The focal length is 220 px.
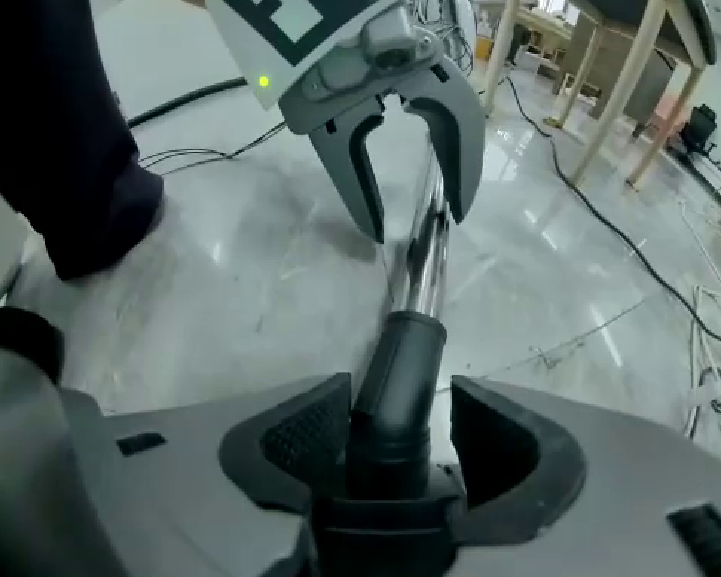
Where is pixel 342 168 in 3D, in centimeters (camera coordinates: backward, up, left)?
(-13.3, 7.6, 1.3)

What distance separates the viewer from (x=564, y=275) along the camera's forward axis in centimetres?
18.3

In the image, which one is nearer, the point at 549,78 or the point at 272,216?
the point at 272,216

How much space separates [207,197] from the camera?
26.7 cm

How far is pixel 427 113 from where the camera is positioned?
11.8 cm

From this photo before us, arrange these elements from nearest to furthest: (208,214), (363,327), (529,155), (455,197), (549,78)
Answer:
(455,197) → (363,327) → (208,214) → (529,155) → (549,78)

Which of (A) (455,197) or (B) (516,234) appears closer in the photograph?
(A) (455,197)

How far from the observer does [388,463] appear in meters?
0.087

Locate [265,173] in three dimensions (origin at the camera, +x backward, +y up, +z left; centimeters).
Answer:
(-28.5, 15.6, 13.7)

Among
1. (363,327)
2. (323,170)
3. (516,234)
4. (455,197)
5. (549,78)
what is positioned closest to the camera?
(455,197)

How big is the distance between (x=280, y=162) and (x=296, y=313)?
0.242m

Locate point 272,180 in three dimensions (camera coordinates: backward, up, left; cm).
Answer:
(-27.3, 13.8, 11.9)

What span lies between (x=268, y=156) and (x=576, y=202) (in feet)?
1.646

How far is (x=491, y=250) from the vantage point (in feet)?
0.669

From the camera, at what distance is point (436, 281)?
0.465ft

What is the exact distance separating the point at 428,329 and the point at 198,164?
443 mm

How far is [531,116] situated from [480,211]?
0.648 m

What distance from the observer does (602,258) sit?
7.54 inches

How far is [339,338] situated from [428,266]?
3.23 inches

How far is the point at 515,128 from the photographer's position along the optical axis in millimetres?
392

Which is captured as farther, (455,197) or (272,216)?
(272,216)

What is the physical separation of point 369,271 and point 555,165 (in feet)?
1.414

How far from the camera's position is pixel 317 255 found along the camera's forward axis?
0.678 ft
